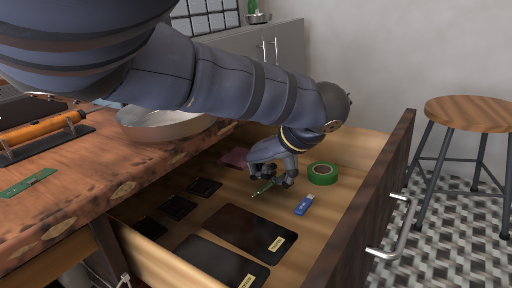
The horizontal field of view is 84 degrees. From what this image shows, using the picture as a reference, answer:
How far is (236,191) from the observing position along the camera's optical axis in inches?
22.68

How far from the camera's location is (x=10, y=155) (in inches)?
15.19

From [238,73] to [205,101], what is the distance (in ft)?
0.14

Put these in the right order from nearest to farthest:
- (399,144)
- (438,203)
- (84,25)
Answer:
(84,25) → (399,144) → (438,203)

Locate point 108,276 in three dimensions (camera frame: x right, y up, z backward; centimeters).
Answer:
(-20.4, -18.4, -39.8)

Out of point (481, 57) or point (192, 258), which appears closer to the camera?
point (192, 258)

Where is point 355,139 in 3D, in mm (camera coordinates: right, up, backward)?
(201, 9, -581)

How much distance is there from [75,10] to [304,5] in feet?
5.52

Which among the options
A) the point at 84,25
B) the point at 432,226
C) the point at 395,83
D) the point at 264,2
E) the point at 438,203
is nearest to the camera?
the point at 84,25

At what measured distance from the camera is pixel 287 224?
48.1cm

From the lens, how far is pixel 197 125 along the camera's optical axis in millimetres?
397

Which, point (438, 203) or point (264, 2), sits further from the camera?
point (264, 2)

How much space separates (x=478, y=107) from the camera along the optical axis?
1.07m

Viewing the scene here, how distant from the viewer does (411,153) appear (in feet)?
5.15

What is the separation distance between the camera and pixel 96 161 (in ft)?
1.21

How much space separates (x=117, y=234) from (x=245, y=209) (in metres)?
0.21

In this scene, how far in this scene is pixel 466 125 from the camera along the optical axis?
0.96 metres

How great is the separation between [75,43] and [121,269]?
1.245ft

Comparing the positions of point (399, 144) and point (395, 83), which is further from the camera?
point (395, 83)

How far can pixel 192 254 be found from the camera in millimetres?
439

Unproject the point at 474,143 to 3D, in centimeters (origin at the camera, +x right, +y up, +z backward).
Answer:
(104.6, 0.2, -137.7)

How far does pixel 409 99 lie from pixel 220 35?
3.287ft

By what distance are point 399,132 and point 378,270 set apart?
2.633ft
